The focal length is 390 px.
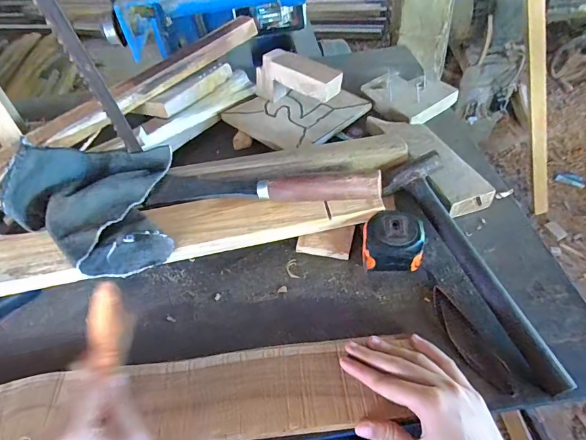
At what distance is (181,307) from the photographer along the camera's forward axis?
1.341ft

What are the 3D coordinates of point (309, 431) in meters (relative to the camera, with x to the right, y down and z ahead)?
(0.013, 0.170, 0.311)

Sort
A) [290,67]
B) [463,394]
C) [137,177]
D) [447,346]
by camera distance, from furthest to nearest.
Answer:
[290,67]
[137,177]
[447,346]
[463,394]

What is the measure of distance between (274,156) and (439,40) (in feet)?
3.167

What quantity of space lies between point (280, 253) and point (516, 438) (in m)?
0.893

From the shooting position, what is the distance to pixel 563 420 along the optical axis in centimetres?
96.8

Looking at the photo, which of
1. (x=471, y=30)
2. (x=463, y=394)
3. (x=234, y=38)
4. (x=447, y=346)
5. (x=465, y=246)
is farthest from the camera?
(x=471, y=30)

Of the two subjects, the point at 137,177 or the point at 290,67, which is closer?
the point at 137,177

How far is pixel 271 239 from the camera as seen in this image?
41.8 centimetres

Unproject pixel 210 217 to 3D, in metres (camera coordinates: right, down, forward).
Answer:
(-0.091, -0.003, 0.425)

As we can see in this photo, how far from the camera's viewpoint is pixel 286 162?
1.568 ft

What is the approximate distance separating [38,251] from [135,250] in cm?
11.1

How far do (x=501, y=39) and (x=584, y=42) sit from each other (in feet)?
2.063

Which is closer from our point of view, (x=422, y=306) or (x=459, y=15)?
(x=422, y=306)

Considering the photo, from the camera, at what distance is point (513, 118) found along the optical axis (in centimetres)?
165.9

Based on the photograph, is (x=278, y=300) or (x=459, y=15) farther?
(x=459, y=15)

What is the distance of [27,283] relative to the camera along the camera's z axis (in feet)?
1.297

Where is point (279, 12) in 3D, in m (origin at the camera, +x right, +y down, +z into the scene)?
(-0.028, -0.440, 0.819)

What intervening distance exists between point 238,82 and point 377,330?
0.449 meters

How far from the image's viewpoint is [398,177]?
457 millimetres

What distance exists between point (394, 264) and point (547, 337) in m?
0.148

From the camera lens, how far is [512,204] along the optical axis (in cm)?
46.0

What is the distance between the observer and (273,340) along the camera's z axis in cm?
37.0
